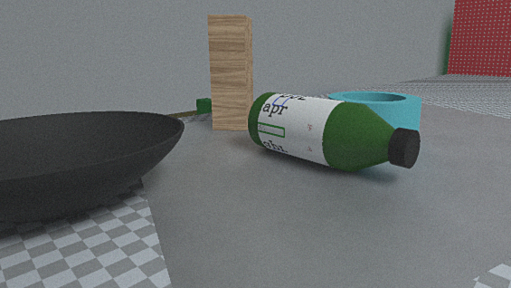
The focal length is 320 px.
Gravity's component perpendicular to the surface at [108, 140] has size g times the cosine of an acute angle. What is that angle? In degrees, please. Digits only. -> 40
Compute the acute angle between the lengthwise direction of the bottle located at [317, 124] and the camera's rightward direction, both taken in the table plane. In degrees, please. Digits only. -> 48
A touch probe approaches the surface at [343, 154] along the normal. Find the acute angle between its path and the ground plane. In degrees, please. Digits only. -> 15
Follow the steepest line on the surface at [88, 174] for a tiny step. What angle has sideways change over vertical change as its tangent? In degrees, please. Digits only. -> 28
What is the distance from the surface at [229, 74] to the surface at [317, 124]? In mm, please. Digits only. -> 178
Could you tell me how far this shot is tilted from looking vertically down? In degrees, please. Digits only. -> 74
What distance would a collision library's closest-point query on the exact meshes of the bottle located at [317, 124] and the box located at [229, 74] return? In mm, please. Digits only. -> 69
